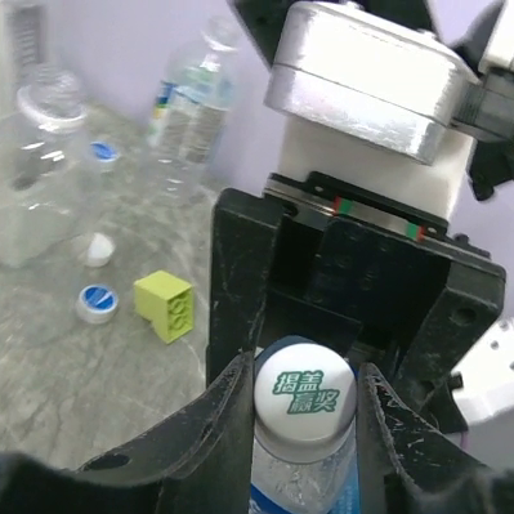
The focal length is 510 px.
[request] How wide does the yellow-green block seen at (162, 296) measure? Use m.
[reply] 0.063
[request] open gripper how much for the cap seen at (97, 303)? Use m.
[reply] 0.031
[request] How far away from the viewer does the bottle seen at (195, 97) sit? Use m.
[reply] 0.446
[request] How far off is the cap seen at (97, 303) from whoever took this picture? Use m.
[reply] 0.416
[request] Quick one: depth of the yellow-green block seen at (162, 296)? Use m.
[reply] 0.419
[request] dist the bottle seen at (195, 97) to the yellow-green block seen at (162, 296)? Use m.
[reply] 0.182
